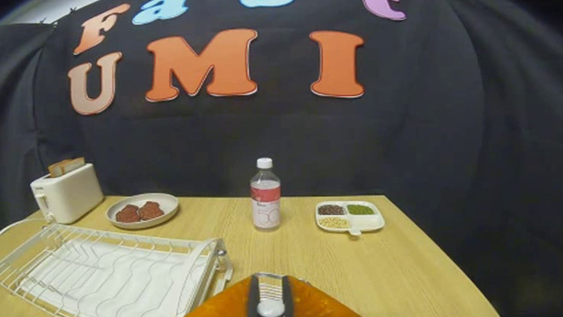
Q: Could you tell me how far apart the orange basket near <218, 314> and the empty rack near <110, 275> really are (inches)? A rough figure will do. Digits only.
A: 16
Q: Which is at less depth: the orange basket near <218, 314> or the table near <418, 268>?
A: orange basket
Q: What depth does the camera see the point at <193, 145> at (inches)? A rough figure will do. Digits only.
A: 28
